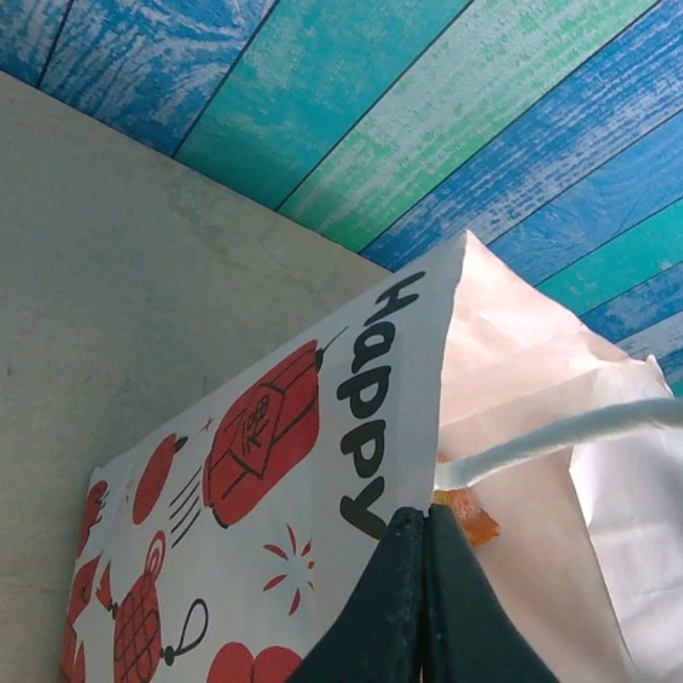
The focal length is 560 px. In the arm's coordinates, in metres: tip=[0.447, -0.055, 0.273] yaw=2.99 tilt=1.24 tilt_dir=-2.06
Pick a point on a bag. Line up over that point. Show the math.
Bag: at (228, 537)
Where the gripper would land: (282, 581)
Offset right in the picture ≈ -0.002 m
Offset up in the picture ≈ 0.017 m
Picture right, in the arm's axes = (cos(yaw), sin(yaw)) = (cos(2.99), sin(2.99)) = (-0.989, 0.151)
Picture up, in the arm's axes = (-sin(yaw), cos(yaw)) = (-0.151, -0.989)
Move = offset right × picture right + offset up × picture up = -0.002 × (-0.989, 0.151) + 0.017 × (-0.151, -0.989) = (-0.001, -0.017) m
New position = tip + move = (0.447, -0.055) + (-0.001, -0.017) = (0.446, -0.072) m
Length of the move = √((-0.001)² + (-0.017)²) = 0.017 m
Lined up before moving (within 0.02 m)? 0.017 < 0.02, so yes
